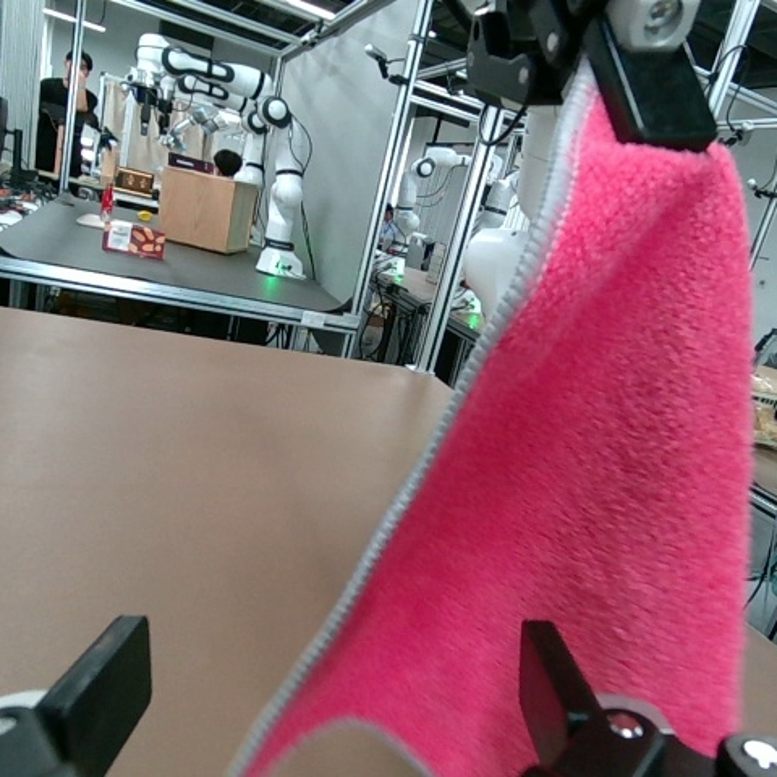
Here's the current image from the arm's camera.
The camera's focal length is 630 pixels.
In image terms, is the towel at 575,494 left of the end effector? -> No.
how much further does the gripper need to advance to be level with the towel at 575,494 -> Roughly 3.3 in.
